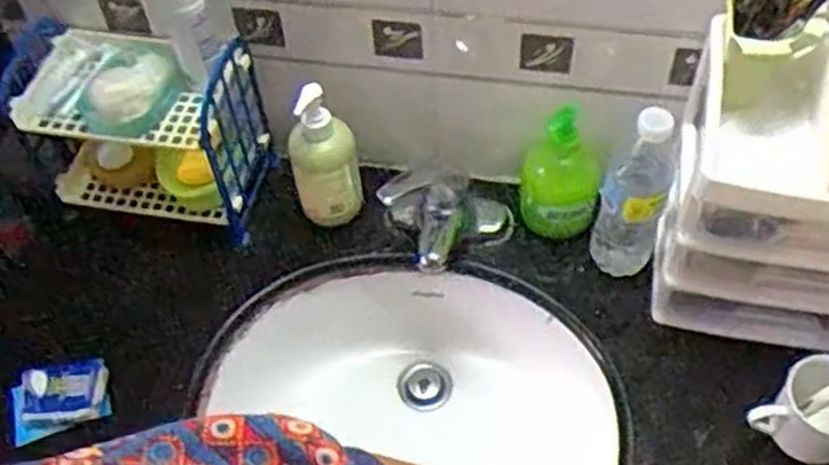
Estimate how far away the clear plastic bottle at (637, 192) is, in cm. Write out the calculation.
Endpoints: (659, 106), (611, 276)
Physical span: about 17.7 cm
Span in the image = sqrt((659 - 611)^2 + (276 - 106)^2) = 177 px
Focal length: about 860 px
Distance from the camera = focal length * physical span / span in the image = 860 * 17.7 / 177 = 86.0 cm
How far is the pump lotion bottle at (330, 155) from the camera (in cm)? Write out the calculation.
Endpoints: (307, 83), (340, 225)
Physical span: about 15.8 cm
Span in the image = sqrt((340 - 307)^2 + (225 - 83)^2) = 146 px
Distance from the camera = focal length * physical span / span in the image = 860 * 15.8 / 146 = 93.1 cm
